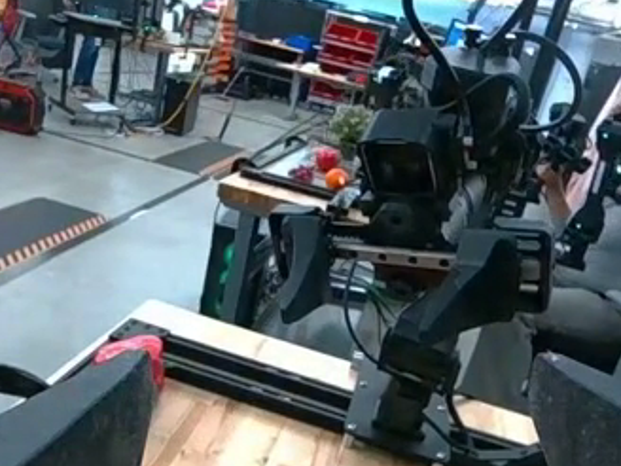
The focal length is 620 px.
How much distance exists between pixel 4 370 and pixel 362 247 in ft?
1.39

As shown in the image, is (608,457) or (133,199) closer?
(608,457)

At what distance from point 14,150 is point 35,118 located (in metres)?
0.53

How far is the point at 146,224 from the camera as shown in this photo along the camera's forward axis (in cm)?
364.7

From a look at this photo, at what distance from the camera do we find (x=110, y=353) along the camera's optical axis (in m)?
0.70

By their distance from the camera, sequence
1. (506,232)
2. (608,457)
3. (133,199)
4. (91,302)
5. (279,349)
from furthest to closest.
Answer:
(133,199) > (91,302) > (279,349) > (506,232) > (608,457)

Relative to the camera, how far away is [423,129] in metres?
0.39

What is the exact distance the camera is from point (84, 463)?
0.248 feet

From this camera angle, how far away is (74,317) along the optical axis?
2.49 metres

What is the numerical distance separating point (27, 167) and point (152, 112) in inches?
66.27

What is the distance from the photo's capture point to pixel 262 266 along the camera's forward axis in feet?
7.35

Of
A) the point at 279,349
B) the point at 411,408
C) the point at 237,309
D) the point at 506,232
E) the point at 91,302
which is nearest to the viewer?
the point at 506,232

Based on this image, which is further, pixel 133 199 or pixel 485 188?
pixel 133 199

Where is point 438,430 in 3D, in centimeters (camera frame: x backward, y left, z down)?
(-71.8, -15.2, 23.6)

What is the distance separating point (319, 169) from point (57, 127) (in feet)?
12.95

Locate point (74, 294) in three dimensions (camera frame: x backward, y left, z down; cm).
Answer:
(-265.9, 103.7, 27.2)

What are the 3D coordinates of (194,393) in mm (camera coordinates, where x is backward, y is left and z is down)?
(-732, 142, 195)

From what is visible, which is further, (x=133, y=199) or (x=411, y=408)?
(x=133, y=199)

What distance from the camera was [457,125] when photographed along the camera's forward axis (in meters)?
0.41

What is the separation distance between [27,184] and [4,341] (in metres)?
1.87

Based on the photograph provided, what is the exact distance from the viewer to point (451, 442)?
28.04 inches

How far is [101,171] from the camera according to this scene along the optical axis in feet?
14.48

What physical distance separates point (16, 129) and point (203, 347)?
15.440 feet
